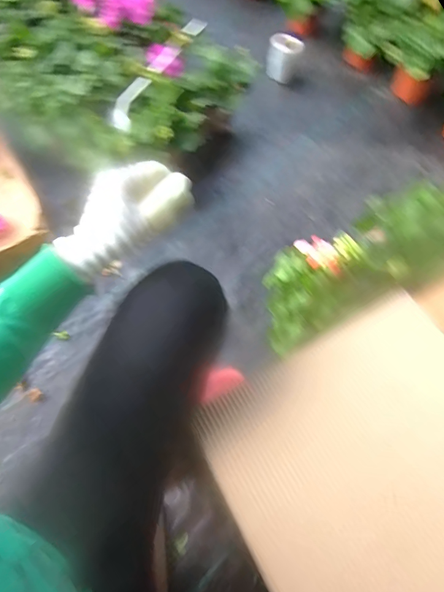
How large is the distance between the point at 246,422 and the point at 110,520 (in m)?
0.19

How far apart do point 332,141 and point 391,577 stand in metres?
1.04

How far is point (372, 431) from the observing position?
488mm

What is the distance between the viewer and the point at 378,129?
116.9 centimetres

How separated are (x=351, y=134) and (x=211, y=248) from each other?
0.55 meters

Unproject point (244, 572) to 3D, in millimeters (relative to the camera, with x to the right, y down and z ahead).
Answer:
(42, 499, 740)

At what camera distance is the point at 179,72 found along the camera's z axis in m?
0.99

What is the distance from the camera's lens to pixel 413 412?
0.48m

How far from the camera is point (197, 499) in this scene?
0.77 metres

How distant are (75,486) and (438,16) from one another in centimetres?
121.1

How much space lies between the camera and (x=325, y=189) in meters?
1.05

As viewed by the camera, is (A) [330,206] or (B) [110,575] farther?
(A) [330,206]

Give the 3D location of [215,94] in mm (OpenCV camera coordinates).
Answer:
(-16, -511, 1039)

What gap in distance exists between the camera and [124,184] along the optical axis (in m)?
0.43

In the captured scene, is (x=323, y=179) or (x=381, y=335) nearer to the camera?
(x=381, y=335)

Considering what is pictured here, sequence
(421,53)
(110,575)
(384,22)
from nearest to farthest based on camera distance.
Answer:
(110,575) < (421,53) < (384,22)

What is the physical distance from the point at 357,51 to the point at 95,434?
1.24 m

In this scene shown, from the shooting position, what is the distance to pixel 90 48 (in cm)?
109.1

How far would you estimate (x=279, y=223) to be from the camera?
40.59 inches

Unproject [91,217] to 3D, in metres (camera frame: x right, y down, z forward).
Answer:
(-0.138, -0.083, 0.433)

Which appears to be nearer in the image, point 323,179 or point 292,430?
point 292,430

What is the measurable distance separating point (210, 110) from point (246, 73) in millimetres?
127

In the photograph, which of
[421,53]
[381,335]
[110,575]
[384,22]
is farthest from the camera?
[384,22]
